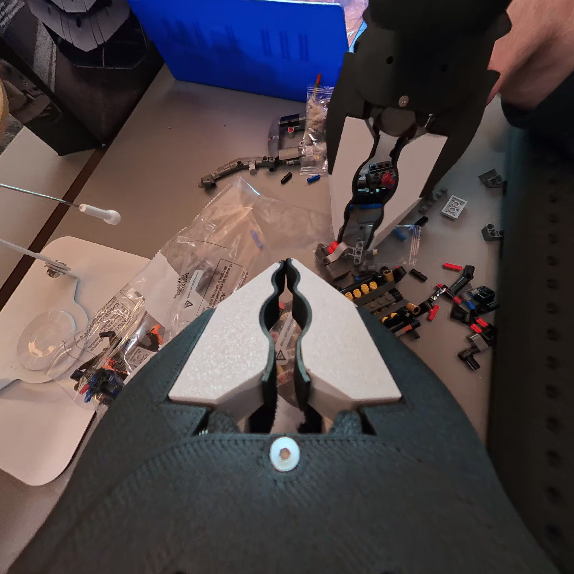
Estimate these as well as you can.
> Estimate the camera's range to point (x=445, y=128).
approx. 154 mm
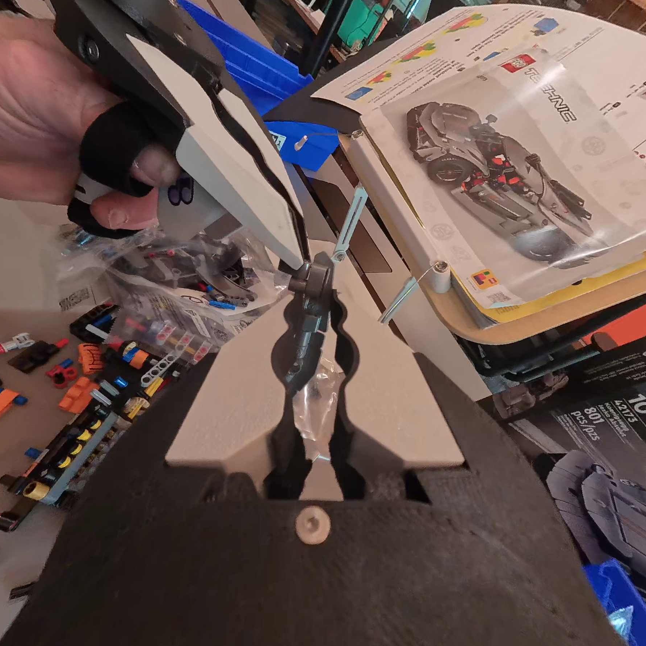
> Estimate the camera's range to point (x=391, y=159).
approx. 301 mm
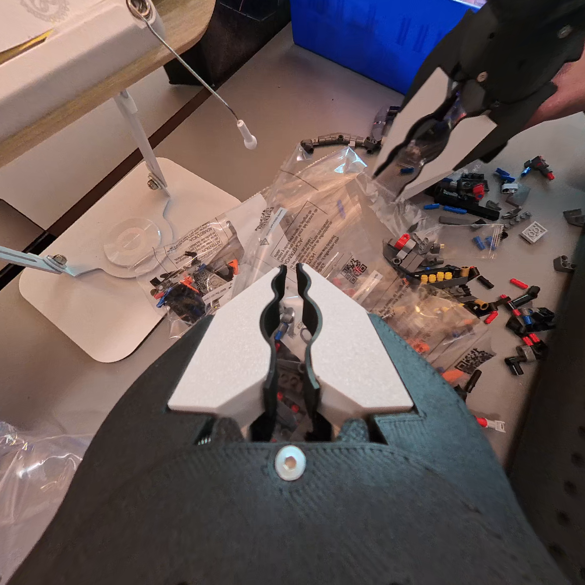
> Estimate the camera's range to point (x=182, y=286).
approx. 250 mm
